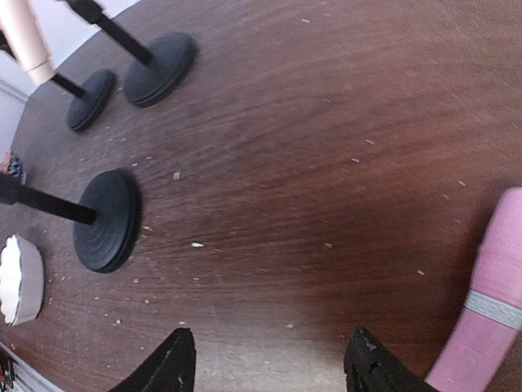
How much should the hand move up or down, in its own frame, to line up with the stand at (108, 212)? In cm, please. Move the gripper 2.7 centimetres down.
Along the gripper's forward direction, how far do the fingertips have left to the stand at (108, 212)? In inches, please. 6.0 inches from the fingertips.
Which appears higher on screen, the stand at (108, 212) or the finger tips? In the picture, the stand at (108, 212) appears higher than the finger tips.
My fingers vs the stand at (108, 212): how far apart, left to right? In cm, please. From here, 15.7 centimetres left.
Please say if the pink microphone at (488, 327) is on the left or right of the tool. Confirmed: right.
